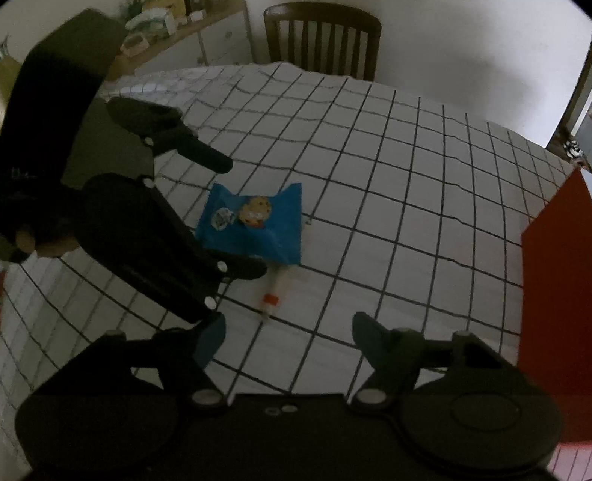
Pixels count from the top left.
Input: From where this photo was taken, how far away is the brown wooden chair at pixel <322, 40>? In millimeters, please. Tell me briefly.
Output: That's 812 millimetres.
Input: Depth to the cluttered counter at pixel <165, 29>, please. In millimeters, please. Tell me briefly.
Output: 557 millimetres or so.
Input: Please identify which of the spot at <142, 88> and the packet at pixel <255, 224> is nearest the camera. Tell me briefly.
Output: The packet at pixel <255, 224> is closer to the camera.
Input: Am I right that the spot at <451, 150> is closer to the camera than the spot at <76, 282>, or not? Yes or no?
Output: No.
